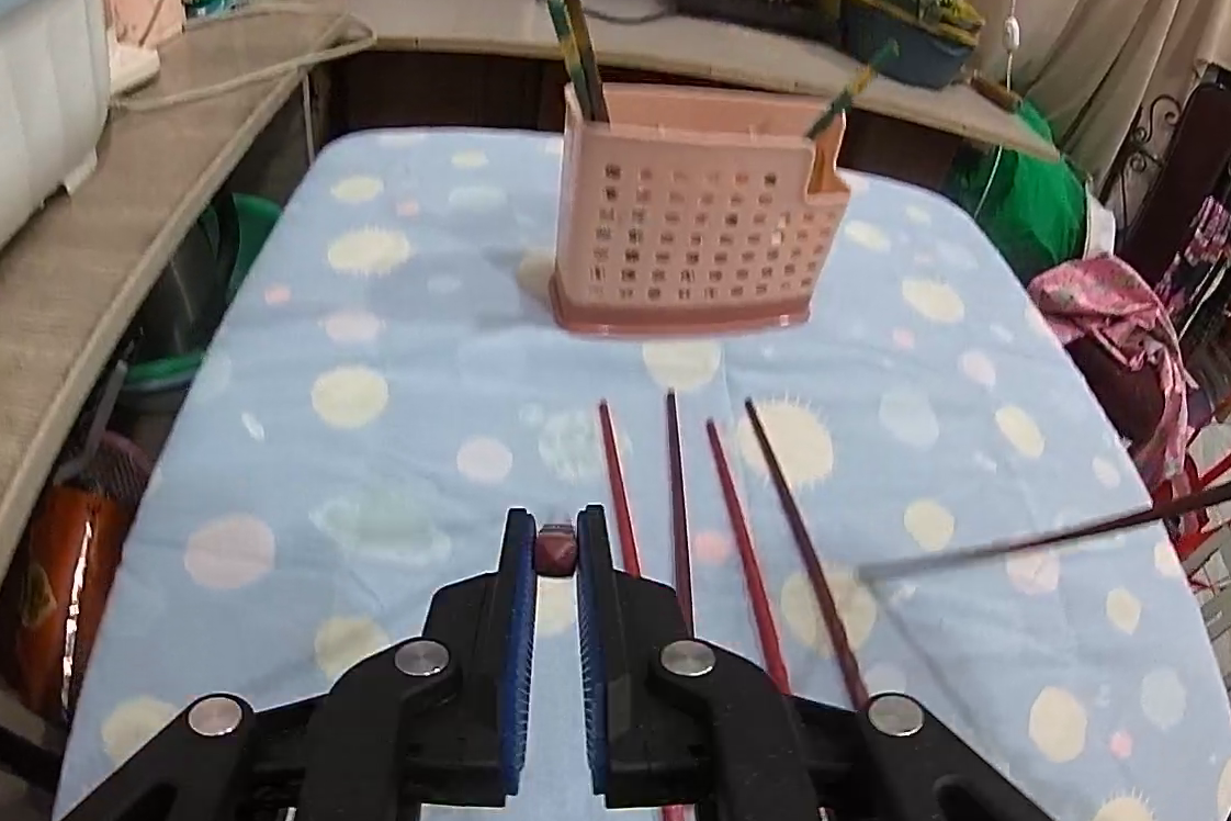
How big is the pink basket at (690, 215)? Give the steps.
Actual size ≈ 15.9 cm
Edge pixels: (693, 332), (712, 90)
Size in the image = √((712 − 693)² + (332 − 90)²) = 243 px
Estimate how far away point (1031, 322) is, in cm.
50.7
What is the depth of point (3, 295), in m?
0.31
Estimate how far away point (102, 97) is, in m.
0.38
